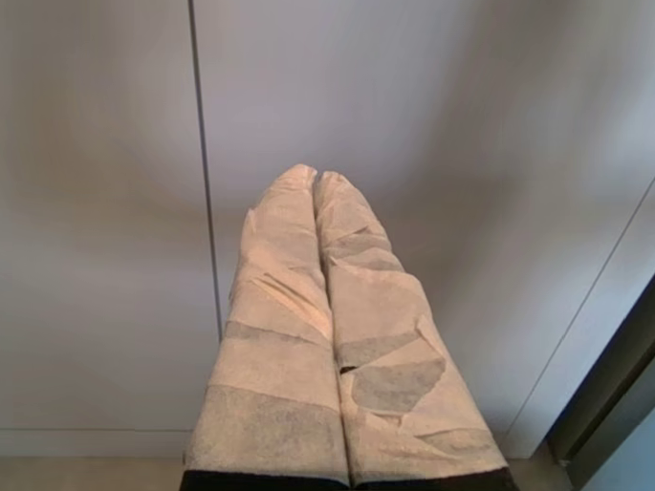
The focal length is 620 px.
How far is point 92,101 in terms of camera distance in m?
0.498

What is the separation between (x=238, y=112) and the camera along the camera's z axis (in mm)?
531

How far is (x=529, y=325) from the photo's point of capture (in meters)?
0.833

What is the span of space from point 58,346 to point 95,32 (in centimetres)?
42.9

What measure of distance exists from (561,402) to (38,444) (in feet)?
2.634

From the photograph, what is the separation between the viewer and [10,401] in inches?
31.89

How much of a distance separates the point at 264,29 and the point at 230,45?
0.029 m

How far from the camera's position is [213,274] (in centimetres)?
67.9

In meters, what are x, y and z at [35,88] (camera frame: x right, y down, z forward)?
(-0.239, -0.129, 0.480)

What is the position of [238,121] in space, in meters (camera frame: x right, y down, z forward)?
(-0.079, -0.109, 0.537)

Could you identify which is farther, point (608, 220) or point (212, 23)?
point (608, 220)

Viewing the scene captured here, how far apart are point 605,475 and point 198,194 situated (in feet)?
2.676

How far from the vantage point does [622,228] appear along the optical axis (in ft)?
2.354

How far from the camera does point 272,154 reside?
570 millimetres

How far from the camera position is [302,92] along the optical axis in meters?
0.527

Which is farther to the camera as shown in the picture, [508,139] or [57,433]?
[57,433]

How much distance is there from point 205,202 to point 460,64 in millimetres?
265

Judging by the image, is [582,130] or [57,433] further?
[57,433]

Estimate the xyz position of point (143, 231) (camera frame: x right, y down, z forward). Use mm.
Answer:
(-188, -14, 616)

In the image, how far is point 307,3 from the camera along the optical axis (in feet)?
1.537

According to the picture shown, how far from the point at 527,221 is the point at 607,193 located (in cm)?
8.2
